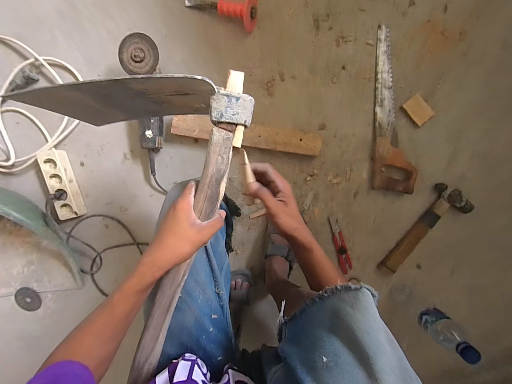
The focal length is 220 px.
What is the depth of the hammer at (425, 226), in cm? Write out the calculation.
Edges: (377, 266), (465, 196)
True span across the view ≈ 32.2 cm
Apparent span = √((465 − 377)² + (266 − 196)²) = 112 px
Distance = focal length × true span / apparent span = 220 × 32.2 / 112 = 63.3 cm
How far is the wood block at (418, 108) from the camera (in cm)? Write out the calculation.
Edges: (408, 99), (427, 121)
True span across the view ≈ 7.8 cm
Apparent span = √((427 − 408)² + (121 − 99)²) = 29 px
Distance = focal length × true span / apparent span = 220 × 7.8 / 29 = 59.2 cm
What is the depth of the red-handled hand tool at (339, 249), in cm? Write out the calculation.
Edges: (332, 217), (346, 274)
True span across the view ≈ 17.7 cm
Apparent span = √((346 − 332)² + (274 − 217)²) = 59 px
Distance = focal length × true span / apparent span = 220 × 17.7 / 59 = 66.0 cm
